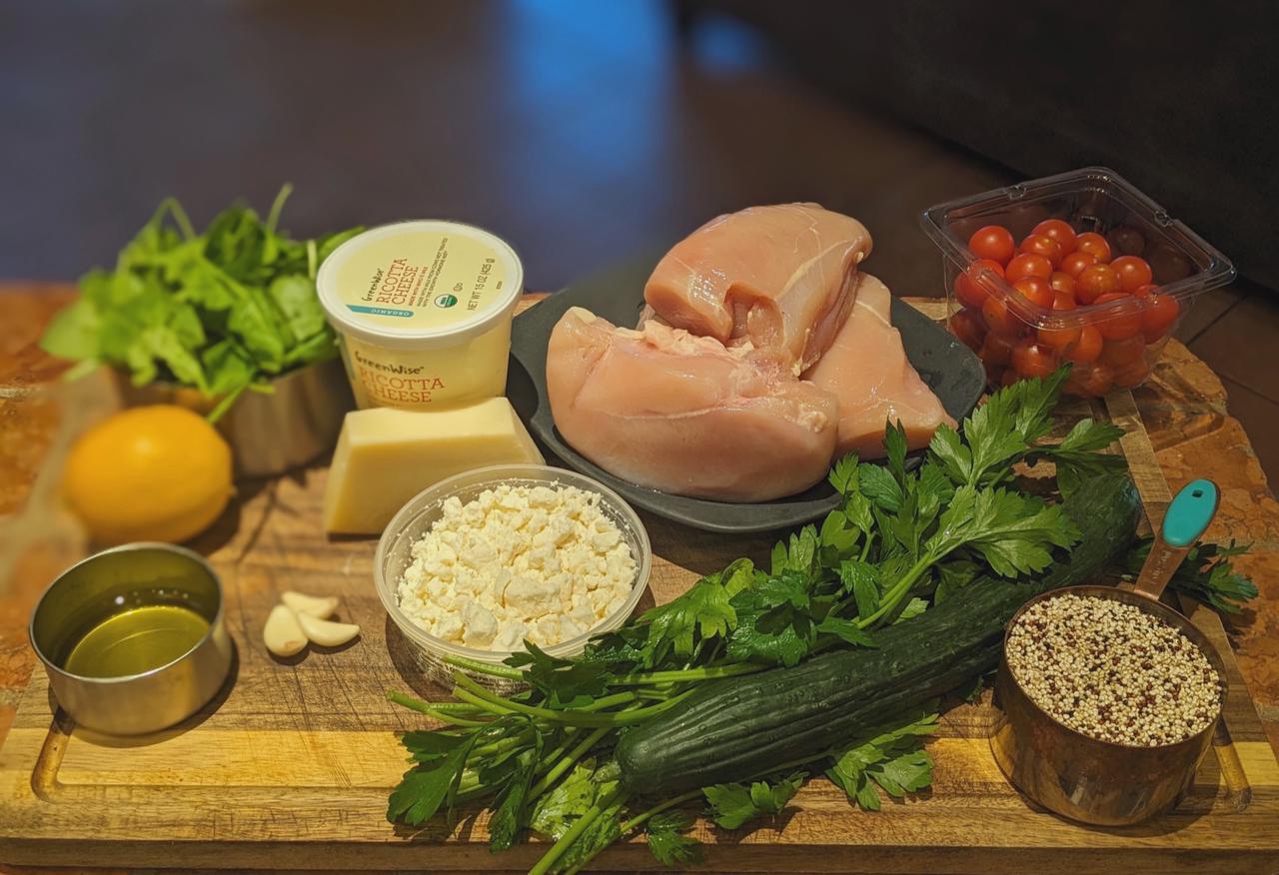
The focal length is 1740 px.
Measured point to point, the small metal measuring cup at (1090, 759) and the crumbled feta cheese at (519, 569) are 25.8 cm apart.
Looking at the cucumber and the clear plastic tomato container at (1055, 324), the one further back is the clear plastic tomato container.
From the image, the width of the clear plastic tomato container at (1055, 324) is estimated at 15.0 cm.
